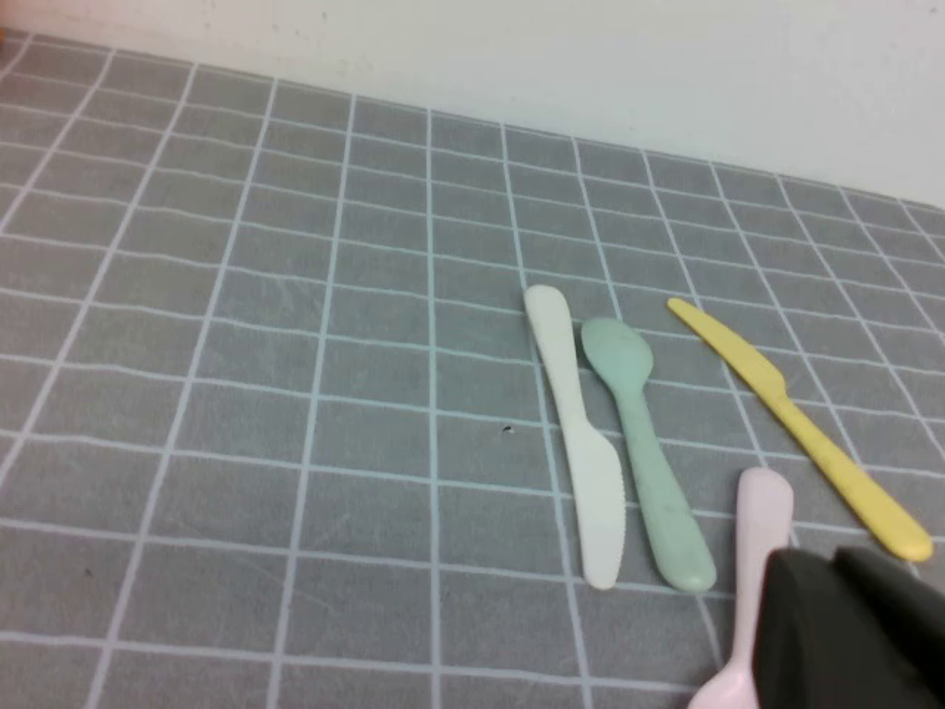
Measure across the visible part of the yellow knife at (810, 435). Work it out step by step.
Real size ≈ 17.5 cm
Opposite edges: (688, 303), (924, 559)
Size in the image = √((924 − 688)² + (559 − 303)²) = 348 px
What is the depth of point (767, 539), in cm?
36.0
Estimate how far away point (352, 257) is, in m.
0.45
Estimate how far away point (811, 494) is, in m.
0.40
